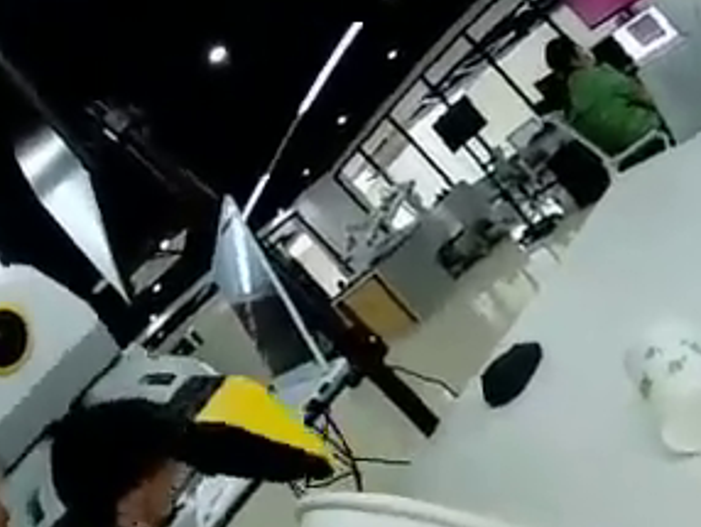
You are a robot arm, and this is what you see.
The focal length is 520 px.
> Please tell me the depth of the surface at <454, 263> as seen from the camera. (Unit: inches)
207.8in.
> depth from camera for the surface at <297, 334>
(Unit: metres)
0.616m.
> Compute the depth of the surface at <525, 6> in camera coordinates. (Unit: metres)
4.898m.
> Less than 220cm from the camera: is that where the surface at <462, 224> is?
No.
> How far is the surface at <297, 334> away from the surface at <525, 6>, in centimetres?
554.1cm.
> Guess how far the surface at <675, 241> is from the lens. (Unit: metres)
0.587m.
